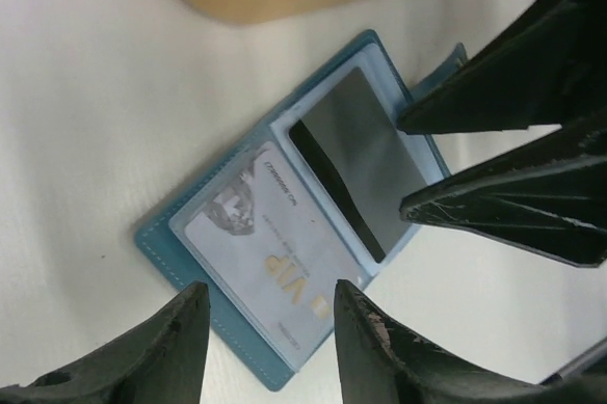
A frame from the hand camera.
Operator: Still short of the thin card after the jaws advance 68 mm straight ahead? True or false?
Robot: False.
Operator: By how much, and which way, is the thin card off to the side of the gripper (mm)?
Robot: 4 mm to the left.
